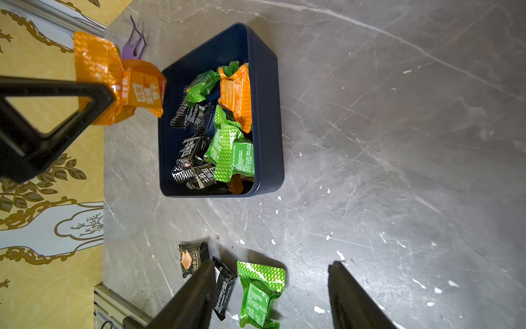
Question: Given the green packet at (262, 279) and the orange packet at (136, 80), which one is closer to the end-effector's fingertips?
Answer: the green packet

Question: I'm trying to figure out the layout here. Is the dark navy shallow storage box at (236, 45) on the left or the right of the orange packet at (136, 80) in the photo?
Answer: right

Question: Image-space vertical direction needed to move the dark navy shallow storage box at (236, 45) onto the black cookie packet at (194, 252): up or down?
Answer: down

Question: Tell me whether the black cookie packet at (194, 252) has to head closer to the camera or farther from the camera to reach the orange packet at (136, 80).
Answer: closer

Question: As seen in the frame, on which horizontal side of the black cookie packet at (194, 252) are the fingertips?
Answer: right

